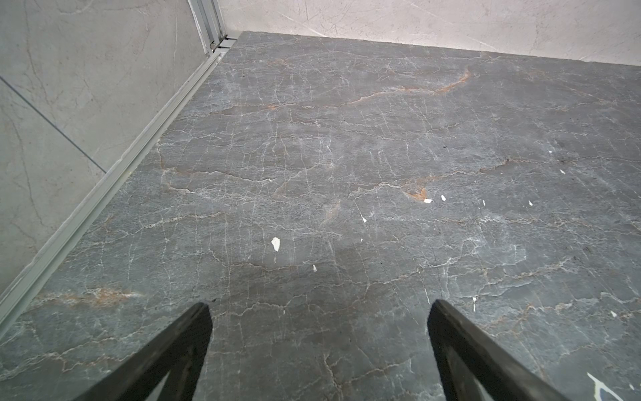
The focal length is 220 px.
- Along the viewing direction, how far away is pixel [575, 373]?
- about 12.7 centimeters
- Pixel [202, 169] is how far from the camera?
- about 20.8 centimeters
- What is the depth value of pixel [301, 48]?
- about 33.5 centimeters
